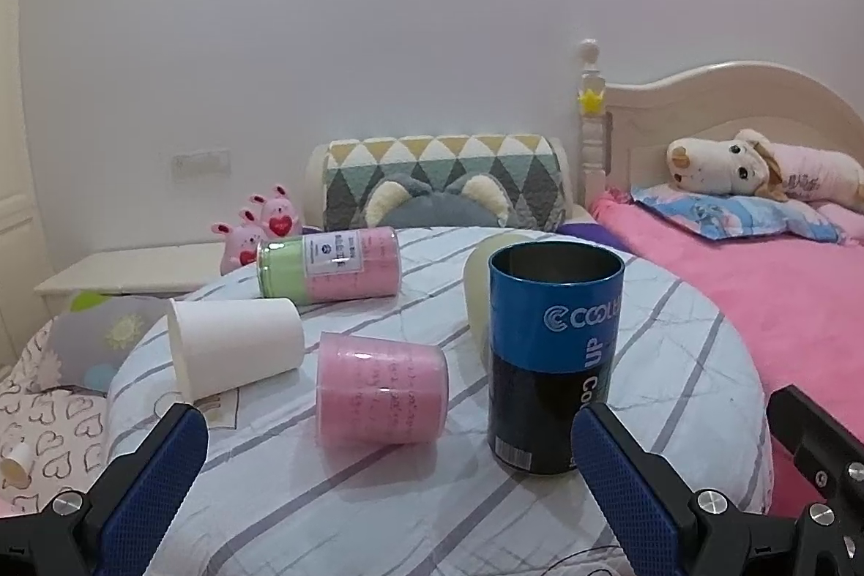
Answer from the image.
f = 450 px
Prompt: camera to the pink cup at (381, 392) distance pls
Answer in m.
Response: Approximately 0.222 m.

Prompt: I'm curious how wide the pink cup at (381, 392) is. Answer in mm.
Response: 66 mm wide.

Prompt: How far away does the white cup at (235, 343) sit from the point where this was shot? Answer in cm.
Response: 27.9 cm, roughly.

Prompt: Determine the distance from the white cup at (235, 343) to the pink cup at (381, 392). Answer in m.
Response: roughly 0.112 m

